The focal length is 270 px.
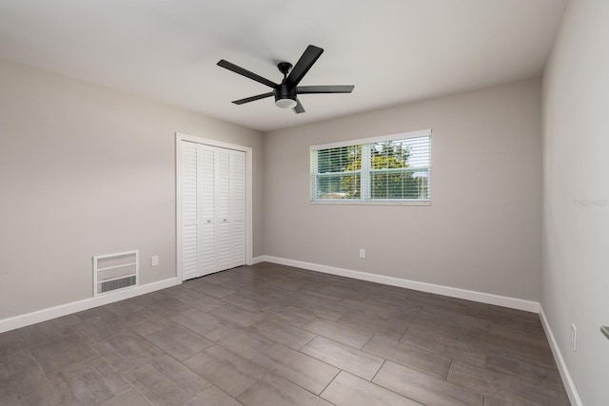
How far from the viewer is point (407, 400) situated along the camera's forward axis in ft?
5.43

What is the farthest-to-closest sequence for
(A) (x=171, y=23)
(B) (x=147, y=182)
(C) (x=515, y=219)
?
(B) (x=147, y=182) → (C) (x=515, y=219) → (A) (x=171, y=23)

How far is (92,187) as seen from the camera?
3084 millimetres

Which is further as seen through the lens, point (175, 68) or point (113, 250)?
point (113, 250)

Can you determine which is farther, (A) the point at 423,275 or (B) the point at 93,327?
(A) the point at 423,275

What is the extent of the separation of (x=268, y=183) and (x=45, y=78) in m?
3.29

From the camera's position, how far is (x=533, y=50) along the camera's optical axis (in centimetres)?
238

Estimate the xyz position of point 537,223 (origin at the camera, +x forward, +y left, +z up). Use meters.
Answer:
(2.89, -2.47, -0.22)

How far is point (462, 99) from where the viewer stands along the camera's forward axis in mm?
3303

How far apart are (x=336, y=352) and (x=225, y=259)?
2.96m

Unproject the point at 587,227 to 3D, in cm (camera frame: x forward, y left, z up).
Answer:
(142, -148, -13)

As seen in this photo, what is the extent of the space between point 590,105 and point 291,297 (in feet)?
10.1

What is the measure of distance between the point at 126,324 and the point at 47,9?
2.64 metres

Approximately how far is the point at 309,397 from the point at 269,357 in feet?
1.74

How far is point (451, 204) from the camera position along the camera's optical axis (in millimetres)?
3391

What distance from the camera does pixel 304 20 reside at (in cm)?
201

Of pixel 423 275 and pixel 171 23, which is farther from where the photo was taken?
pixel 423 275

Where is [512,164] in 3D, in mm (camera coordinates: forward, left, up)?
(3012, -2299, 431)

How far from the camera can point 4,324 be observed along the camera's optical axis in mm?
2500

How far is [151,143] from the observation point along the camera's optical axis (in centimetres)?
362

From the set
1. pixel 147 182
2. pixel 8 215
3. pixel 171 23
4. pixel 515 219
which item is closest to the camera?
pixel 171 23

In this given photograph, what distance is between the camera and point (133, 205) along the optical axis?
11.3 feet

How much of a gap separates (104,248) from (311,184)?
301cm
